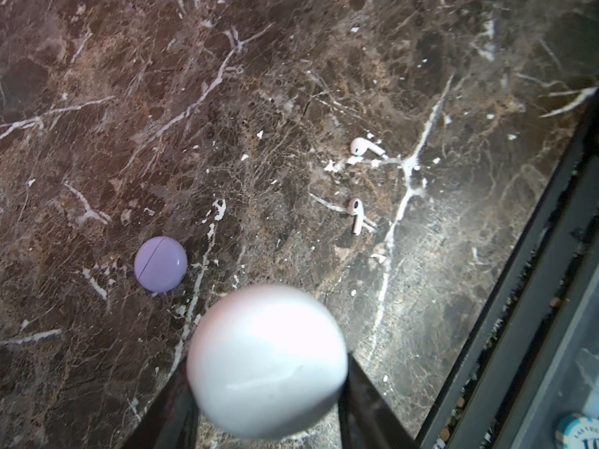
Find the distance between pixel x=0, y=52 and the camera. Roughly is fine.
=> 28 centimetres
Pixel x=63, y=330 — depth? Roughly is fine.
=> 24 centimetres
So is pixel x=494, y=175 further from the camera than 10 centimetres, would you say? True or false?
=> True
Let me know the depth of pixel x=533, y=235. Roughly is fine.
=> 27 centimetres
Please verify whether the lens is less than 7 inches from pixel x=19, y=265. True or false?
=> False
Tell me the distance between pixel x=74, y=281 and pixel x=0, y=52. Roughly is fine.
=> 29 centimetres
